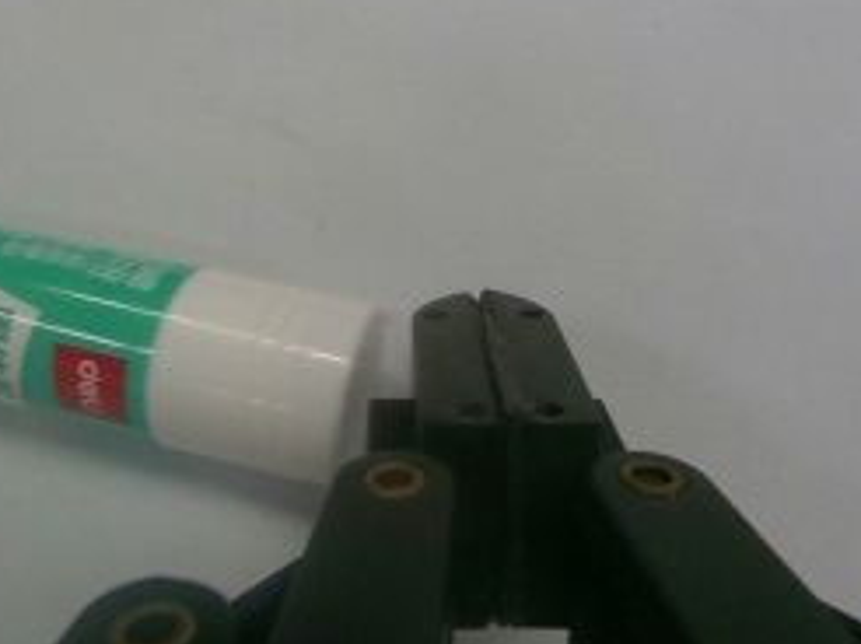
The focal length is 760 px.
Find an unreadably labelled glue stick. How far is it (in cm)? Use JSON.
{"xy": [222, 358], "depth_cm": 9.7}
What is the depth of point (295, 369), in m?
0.10
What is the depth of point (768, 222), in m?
0.14
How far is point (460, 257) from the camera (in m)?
0.13
